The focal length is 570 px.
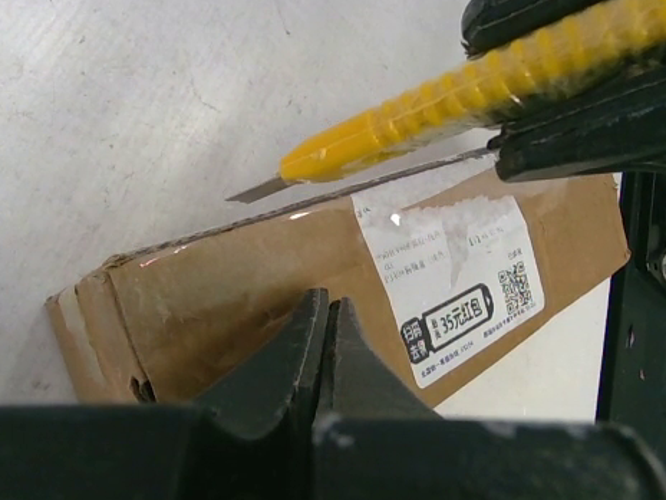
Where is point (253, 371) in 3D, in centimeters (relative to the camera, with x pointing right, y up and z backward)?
(-1.3, -2.0, -9.3)

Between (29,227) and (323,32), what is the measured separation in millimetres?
159

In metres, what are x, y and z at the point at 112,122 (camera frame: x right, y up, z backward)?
(-0.078, 0.045, -0.201)

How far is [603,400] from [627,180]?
177mm

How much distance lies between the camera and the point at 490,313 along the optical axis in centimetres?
19.6

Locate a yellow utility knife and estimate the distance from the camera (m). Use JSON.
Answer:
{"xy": [523, 65], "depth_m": 0.092}

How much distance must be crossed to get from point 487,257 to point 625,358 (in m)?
0.264

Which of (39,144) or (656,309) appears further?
(656,309)

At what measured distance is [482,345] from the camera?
0.631ft

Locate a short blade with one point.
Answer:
[257,190]

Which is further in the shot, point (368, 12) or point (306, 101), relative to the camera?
point (368, 12)

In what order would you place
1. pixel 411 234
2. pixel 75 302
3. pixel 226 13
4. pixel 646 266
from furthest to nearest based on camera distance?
pixel 646 266 → pixel 226 13 → pixel 411 234 → pixel 75 302

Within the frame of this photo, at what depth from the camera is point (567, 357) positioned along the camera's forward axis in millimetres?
351

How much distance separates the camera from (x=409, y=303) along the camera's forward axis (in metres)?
0.174

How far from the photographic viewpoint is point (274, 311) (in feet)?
0.466

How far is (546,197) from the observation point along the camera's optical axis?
0.225 metres

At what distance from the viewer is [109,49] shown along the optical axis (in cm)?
20.4

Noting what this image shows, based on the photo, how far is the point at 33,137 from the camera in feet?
0.605
